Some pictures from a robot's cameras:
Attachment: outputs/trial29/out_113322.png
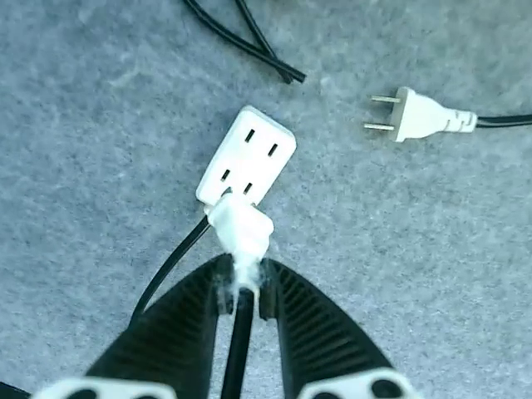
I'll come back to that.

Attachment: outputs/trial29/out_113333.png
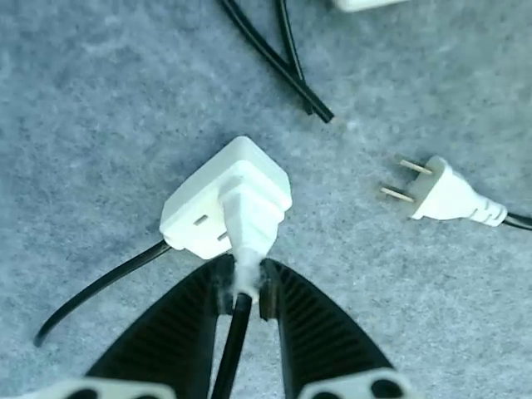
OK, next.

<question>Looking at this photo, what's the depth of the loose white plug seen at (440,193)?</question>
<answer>13.6 centimetres</answer>
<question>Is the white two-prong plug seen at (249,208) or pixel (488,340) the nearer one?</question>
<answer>the white two-prong plug seen at (249,208)</answer>
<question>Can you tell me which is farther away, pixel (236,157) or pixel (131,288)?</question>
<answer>pixel (131,288)</answer>
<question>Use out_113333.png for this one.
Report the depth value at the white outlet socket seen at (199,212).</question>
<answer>13.9 centimetres</answer>
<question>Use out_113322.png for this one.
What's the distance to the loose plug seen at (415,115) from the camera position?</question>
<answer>16.5 centimetres</answer>
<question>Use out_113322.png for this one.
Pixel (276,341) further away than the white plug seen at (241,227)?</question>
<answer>yes</answer>
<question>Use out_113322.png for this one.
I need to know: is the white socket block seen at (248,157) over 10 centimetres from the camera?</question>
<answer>yes</answer>
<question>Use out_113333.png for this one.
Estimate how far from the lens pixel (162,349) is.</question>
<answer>8.5 centimetres</answer>
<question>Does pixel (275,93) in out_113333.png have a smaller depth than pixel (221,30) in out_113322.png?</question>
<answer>yes</answer>
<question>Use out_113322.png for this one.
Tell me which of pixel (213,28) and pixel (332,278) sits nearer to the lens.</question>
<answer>pixel (213,28)</answer>
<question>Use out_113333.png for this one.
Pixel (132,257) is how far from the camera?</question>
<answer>17.8 centimetres</answer>
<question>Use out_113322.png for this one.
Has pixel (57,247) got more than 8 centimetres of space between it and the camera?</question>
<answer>yes</answer>
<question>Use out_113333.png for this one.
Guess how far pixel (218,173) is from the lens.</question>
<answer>12.9 centimetres</answer>
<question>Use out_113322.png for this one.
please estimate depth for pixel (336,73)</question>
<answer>16.9 centimetres</answer>
